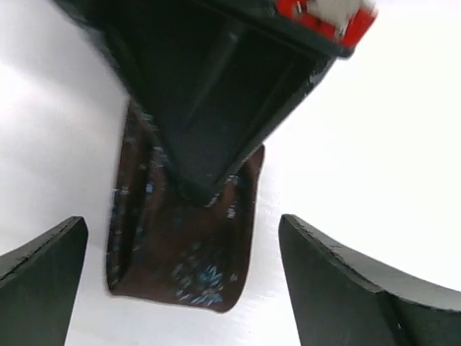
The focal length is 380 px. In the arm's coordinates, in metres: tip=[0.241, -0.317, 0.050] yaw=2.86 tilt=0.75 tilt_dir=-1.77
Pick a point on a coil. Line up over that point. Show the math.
Coil: at (178, 251)
Going straight down, the gripper lands at: (179, 224)
Error right in the picture ≈ -0.001 m
Error up in the picture ≈ -0.011 m
Picture right, in the arm's axes = (cos(yaw), sin(yaw)) = (cos(2.86), sin(2.86)) = (-0.961, 0.278)
Picture up, in the arm's axes = (-sin(yaw), cos(yaw)) = (-0.278, -0.961)
Move = error right * picture right + error up * picture up = -0.001 * (-0.961, 0.278) + (-0.011) * (-0.278, -0.961) = (0.004, 0.010) m
Target = tip + move = (0.241, -0.317) + (0.004, 0.010) = (0.245, -0.307) m
Distance to move = sqrt(0.004^2 + 0.010^2) = 0.011 m
Lined up before the move (within 0.02 m)? 0.011 < 0.02, so yes
